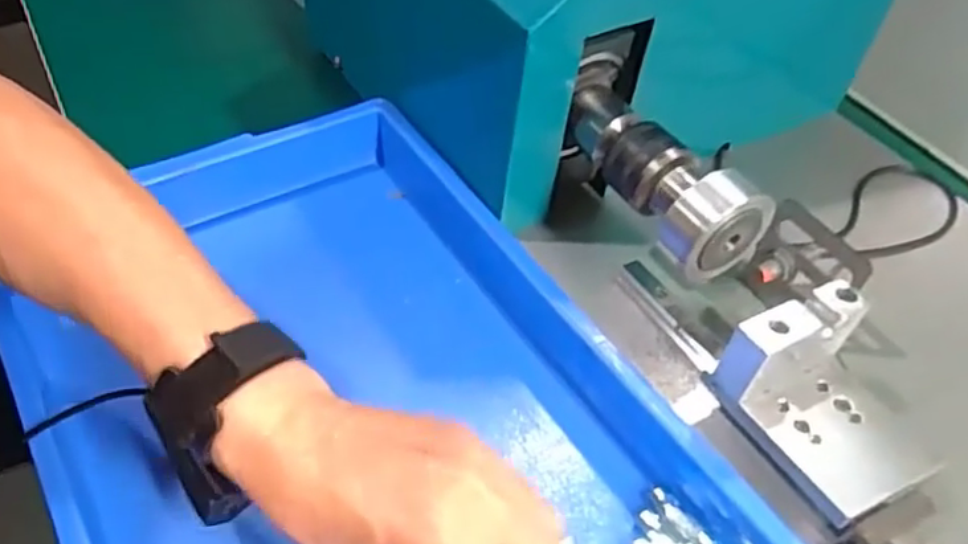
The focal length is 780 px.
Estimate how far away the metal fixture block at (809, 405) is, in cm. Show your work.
Edge pixels: (768, 307), (873, 513)
Actual size ≈ 10.7 cm
Size in the image = √((873 − 768)² + (513 − 307)²) = 231 px
Depth = focal length × actual size / size in the image = 780 × 10.7 / 231 = 36.1 cm
